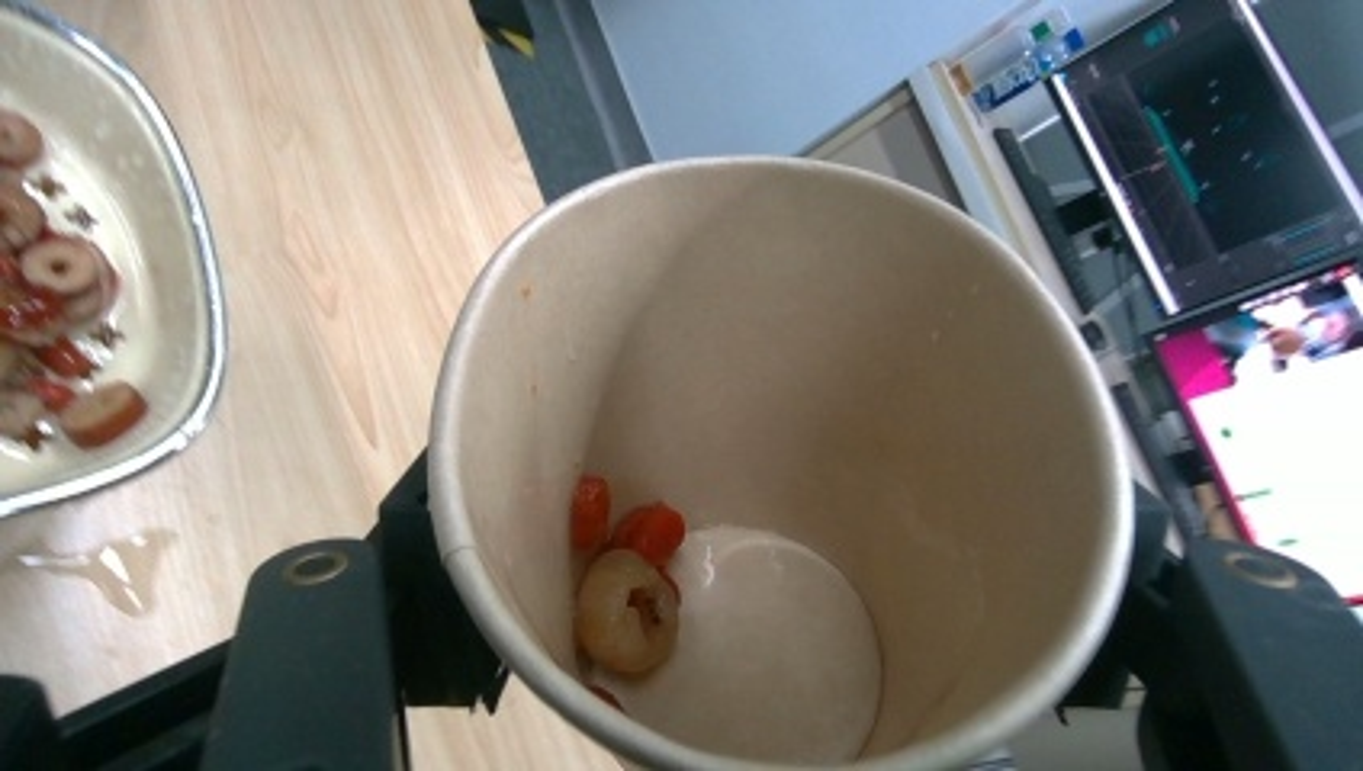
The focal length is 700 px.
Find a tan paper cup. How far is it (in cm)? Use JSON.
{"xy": [760, 342], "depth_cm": 12.8}
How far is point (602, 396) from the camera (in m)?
0.122
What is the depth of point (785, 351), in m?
0.129
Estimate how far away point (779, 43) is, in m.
1.474
